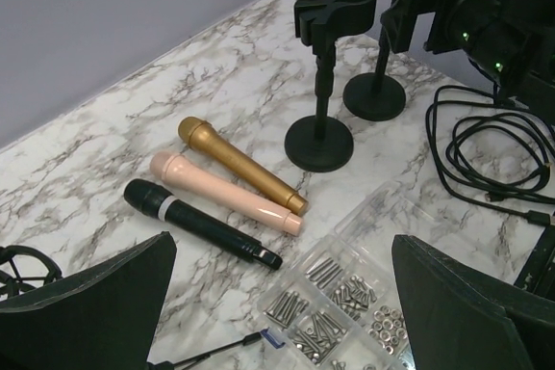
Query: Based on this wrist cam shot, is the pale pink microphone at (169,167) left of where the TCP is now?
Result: Yes.
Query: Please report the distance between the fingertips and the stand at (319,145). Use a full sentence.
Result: The straight-line distance between the gripper tips and the stand at (319,145) is 44.8 centimetres.
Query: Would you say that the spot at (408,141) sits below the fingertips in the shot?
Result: No.
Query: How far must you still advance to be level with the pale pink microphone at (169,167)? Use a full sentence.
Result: The gripper's remaining advance to be level with the pale pink microphone at (169,167) is 29.0 centimetres.
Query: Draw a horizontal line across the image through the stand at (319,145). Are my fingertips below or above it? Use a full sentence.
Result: The fingertips appear below the stand at (319,145) in the image.
